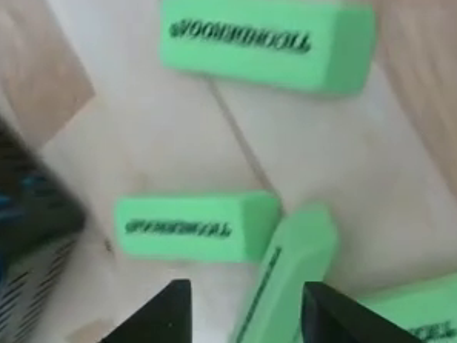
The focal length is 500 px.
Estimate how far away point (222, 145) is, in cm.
15.6
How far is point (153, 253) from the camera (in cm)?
17.0
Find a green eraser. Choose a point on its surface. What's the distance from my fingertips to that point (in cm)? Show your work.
Where the fingertips would meet: pixel (248, 301), depth ~ 10.9 cm
Green eraser: pixel (290, 43), depth ~ 12.6 cm
Ahead = object depth - fingertip depth = 12.6 - 10.9 = 1.7 cm
Right of the fingertips ~ 1.2 cm
Down from the fingertips ~ -6.2 cm
Total distance = sqrt(ahead**2 + right**2 + down**2) = sqrt(1.7**2 + 1.2**2 + (-6.2)**2) = 6.5 cm
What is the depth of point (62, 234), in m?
0.18
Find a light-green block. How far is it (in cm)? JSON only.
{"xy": [300, 253], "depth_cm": 13.6}
